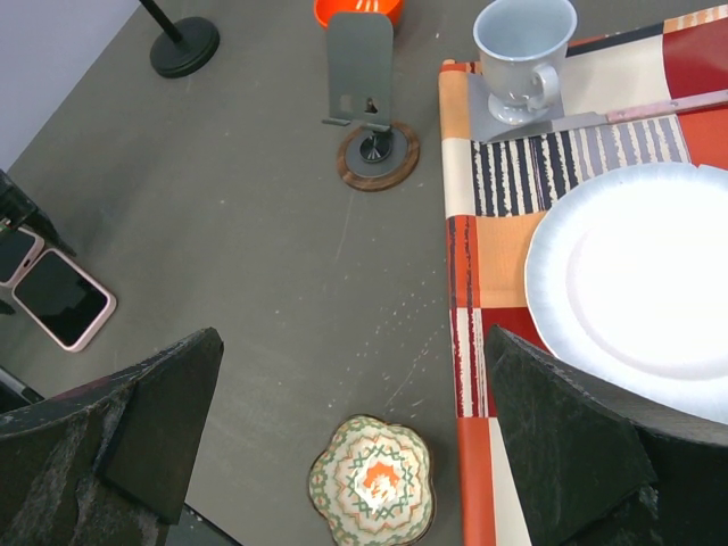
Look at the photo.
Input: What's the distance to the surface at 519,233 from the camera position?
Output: Roughly 410mm
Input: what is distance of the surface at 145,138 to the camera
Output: Roughly 619mm
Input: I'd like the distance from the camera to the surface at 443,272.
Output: Roughly 422mm
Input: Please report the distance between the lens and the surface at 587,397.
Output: Roughly 88mm
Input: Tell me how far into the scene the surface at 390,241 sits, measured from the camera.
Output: Roughly 450mm
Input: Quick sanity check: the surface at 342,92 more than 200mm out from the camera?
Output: Yes
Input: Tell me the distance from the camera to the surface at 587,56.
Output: Roughly 466mm
